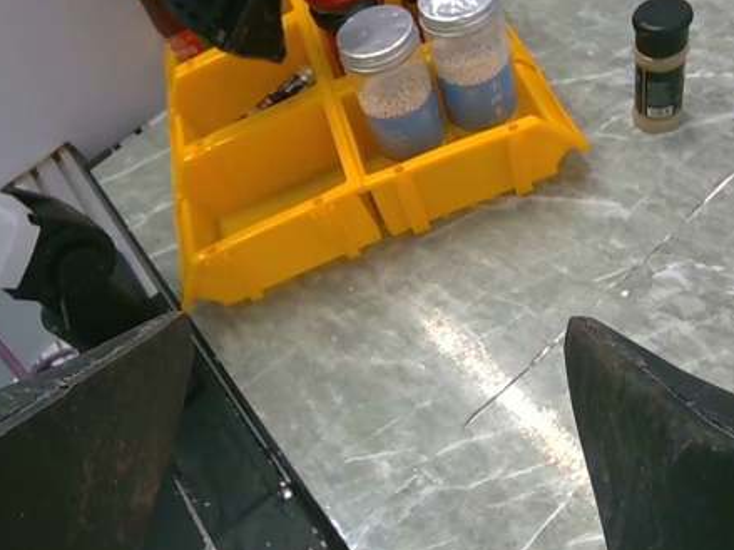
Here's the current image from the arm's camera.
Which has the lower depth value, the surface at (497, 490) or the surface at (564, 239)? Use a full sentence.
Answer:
Depth-wise, of the surface at (497, 490) and the surface at (564, 239), the nearer is the surface at (497, 490).
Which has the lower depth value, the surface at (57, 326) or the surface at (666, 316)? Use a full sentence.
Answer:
Depth-wise, of the surface at (57, 326) and the surface at (666, 316), the nearer is the surface at (666, 316).
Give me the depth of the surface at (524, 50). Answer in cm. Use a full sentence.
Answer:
The distance between the lens and the surface at (524, 50) is 56.5 cm.
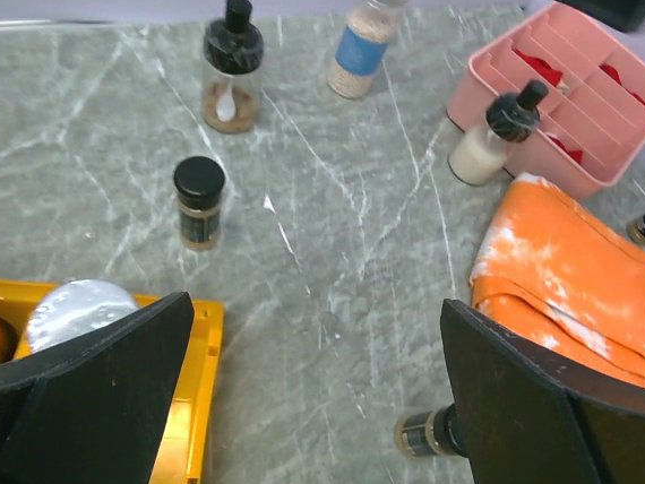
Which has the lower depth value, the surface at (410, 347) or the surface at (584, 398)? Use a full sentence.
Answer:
Depth-wise, of the surface at (410, 347) and the surface at (584, 398), the nearer is the surface at (584, 398).
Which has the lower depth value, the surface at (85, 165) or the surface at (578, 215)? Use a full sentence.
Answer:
Depth-wise, of the surface at (85, 165) and the surface at (578, 215), the nearer is the surface at (85, 165).
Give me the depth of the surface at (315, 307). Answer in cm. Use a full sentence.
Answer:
The distance between the lens and the surface at (315, 307) is 44.7 cm.
